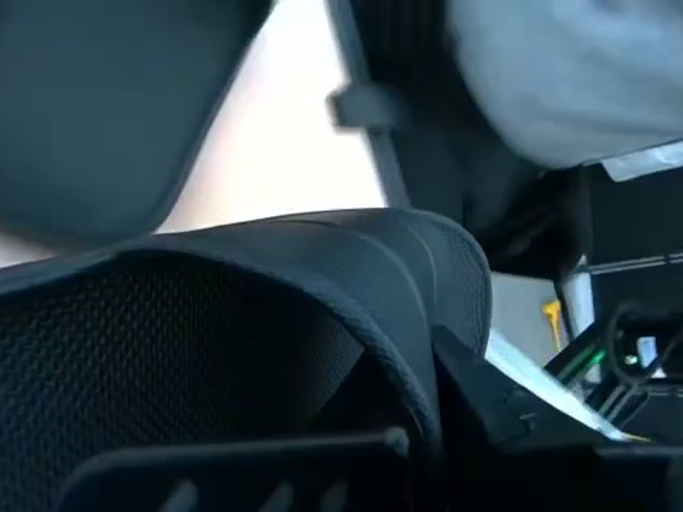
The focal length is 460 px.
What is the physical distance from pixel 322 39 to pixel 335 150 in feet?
0.250

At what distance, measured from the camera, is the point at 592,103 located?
24.23 inches

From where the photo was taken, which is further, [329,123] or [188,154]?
[329,123]

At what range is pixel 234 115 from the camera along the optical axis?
0.859ft

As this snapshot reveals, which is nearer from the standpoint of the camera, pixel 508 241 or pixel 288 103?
pixel 288 103

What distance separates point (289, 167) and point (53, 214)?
0.430 feet

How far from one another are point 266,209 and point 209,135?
0.049 metres

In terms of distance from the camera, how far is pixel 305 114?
0.955 ft

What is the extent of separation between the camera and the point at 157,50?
210 millimetres

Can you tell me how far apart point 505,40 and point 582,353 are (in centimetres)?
41.9

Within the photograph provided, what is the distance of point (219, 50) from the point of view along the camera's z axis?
0.778 feet

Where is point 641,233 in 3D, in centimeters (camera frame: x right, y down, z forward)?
(131.8, -9.7, 192.4)

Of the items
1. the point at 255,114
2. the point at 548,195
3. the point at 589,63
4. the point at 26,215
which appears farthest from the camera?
the point at 548,195

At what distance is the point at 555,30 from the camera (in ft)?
1.855

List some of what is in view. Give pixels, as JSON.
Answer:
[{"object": "strap", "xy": [342, 270]}]

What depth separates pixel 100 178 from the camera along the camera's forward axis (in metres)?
0.189

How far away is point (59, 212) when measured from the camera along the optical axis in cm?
18.0

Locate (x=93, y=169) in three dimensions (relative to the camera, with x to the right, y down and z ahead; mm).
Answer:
(-97, -34, 188)
